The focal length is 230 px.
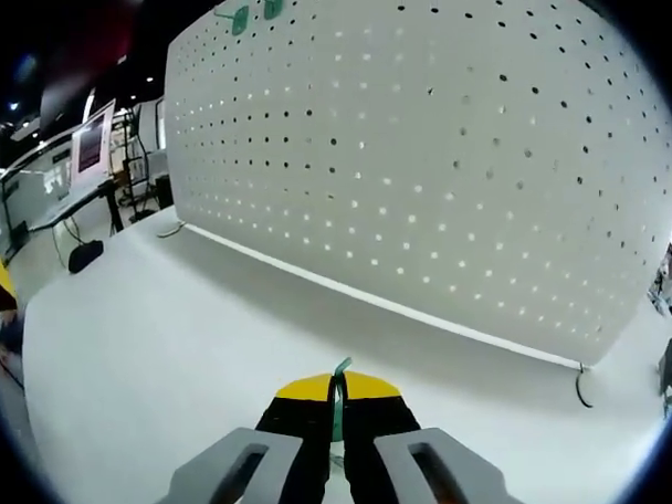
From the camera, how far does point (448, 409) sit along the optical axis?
13.5 cm

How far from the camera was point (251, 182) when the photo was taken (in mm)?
250

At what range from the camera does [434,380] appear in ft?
0.53

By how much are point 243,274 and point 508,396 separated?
1.033ft

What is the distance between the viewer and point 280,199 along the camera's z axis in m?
0.24

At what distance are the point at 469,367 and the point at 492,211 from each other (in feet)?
0.45

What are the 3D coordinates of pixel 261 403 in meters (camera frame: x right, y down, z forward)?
(-0.055, 0.110, 0.138)

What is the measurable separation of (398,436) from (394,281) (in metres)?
0.17

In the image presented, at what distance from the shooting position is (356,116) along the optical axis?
0.16 meters

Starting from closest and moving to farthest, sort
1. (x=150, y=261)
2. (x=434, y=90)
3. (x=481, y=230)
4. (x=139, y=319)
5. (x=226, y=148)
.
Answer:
(x=434, y=90), (x=481, y=230), (x=139, y=319), (x=226, y=148), (x=150, y=261)

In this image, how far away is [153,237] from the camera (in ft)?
1.13

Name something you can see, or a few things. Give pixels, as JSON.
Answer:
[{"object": "thin green hook", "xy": [337, 421]}]

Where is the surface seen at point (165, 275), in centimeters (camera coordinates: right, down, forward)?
(-23.1, 2.9, 25.4)

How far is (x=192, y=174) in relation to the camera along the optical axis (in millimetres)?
299

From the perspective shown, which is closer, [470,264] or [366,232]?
[470,264]

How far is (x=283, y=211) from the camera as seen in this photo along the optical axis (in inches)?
9.65

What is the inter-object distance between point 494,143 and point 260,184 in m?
0.23

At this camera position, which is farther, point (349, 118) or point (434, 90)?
point (349, 118)
